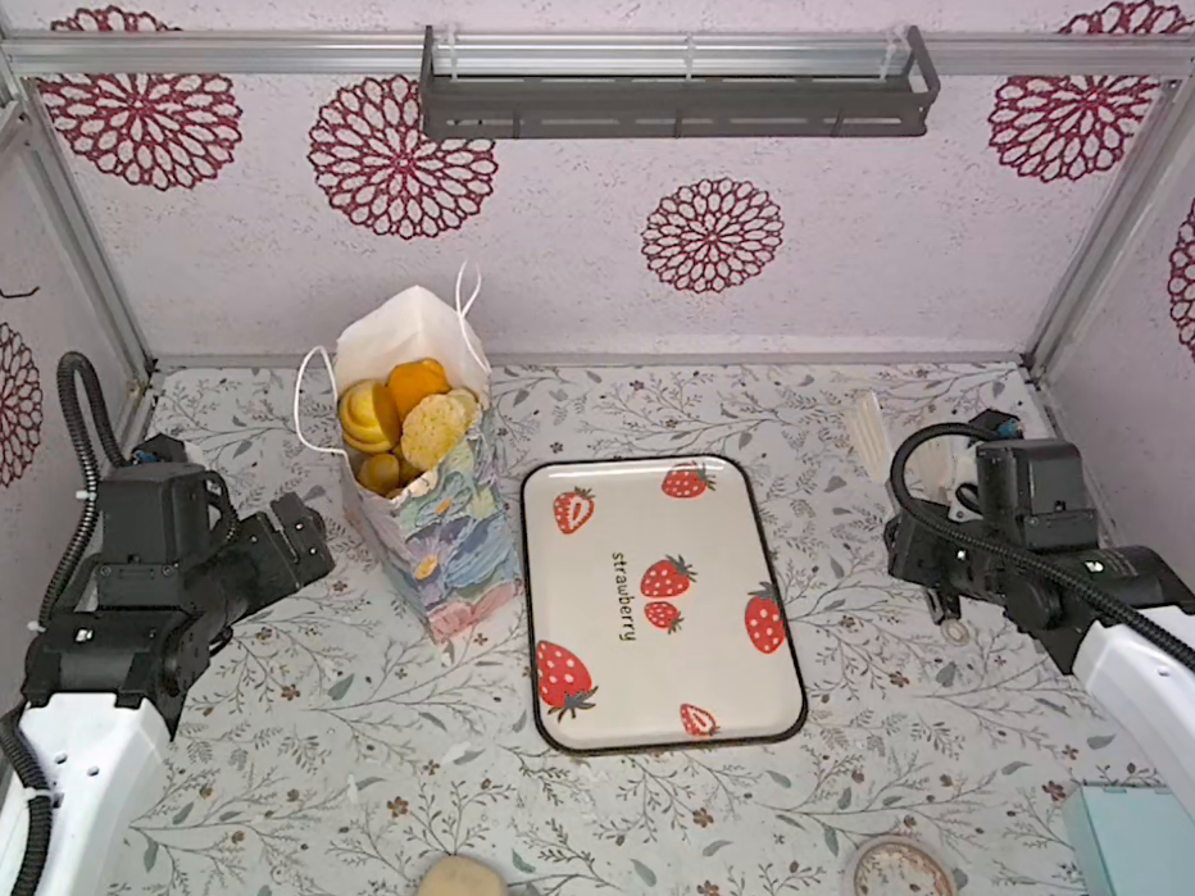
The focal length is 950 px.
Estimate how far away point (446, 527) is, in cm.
85.4
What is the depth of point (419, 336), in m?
0.982
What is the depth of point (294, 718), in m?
0.936
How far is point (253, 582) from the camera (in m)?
0.687
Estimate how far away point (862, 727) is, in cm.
93.1
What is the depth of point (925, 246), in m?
1.166
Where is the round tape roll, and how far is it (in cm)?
(900, 895), 83.2 cm
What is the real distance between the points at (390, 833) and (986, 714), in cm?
58.5
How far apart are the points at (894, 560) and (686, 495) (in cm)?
35.7
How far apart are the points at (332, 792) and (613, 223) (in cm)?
69.7
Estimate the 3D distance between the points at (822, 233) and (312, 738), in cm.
80.9
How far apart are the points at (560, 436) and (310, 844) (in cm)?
53.6
